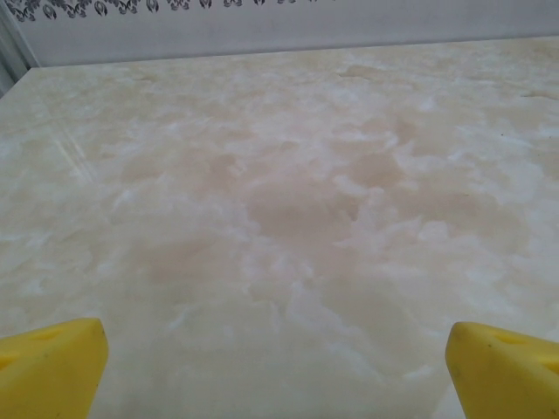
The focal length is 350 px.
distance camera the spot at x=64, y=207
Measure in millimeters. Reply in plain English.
Roughly 238 mm.
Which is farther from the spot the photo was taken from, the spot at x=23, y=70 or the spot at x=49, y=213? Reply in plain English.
The spot at x=23, y=70 is the more distant one.
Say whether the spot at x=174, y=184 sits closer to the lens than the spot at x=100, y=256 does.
No.
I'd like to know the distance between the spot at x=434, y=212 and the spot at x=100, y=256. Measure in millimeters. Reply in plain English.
They're about 208 mm apart.
